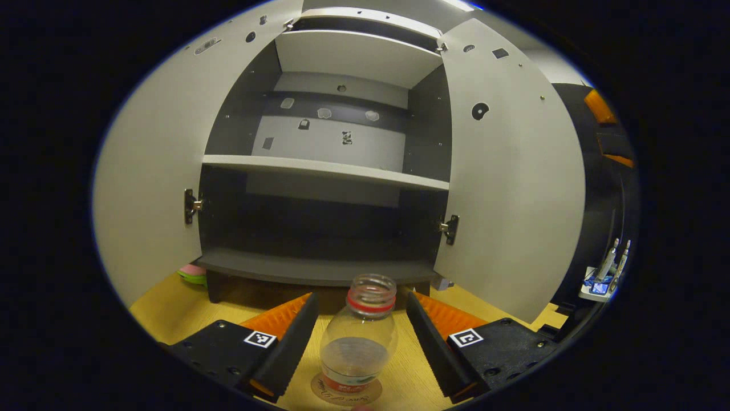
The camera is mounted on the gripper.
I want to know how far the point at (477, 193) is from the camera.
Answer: 26 centimeters
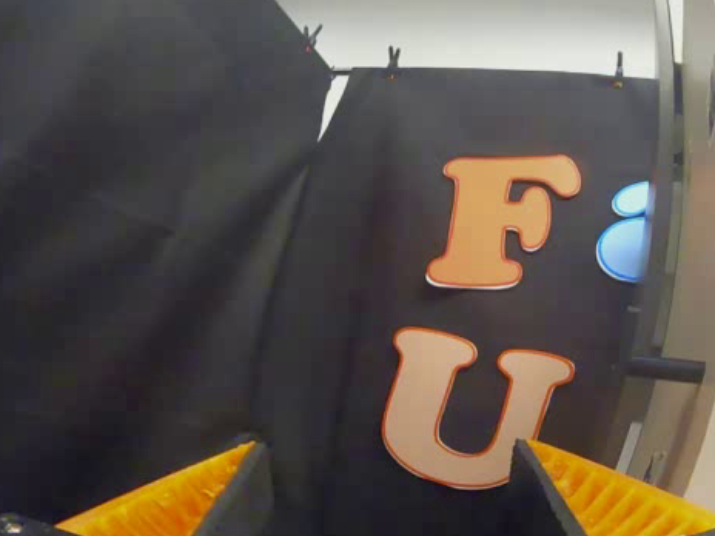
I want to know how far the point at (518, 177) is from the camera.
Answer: 90 centimeters
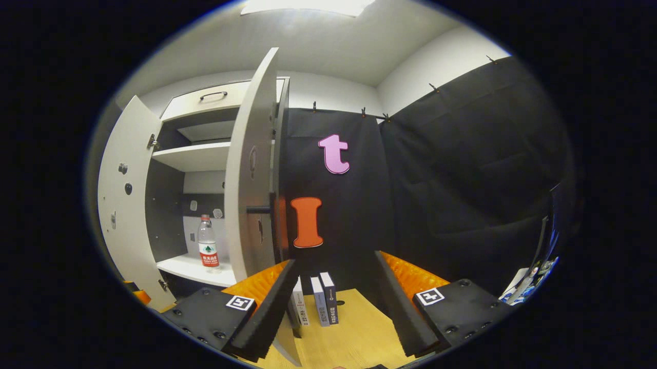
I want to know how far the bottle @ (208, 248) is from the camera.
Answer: 38 centimeters
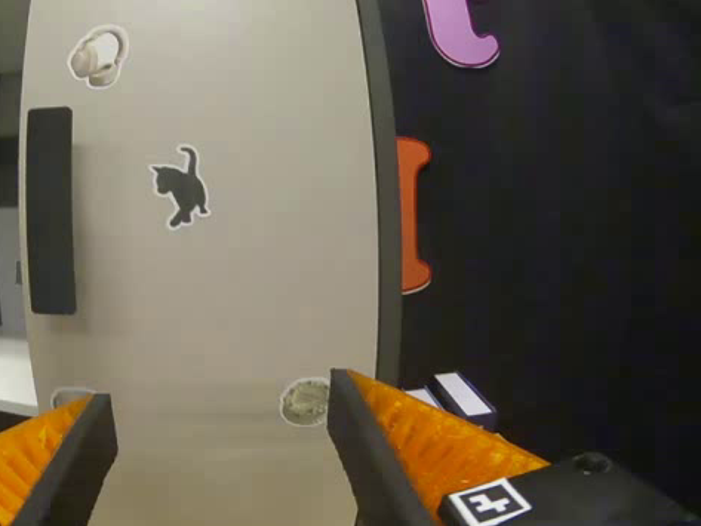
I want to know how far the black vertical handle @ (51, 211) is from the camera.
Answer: 23 centimeters
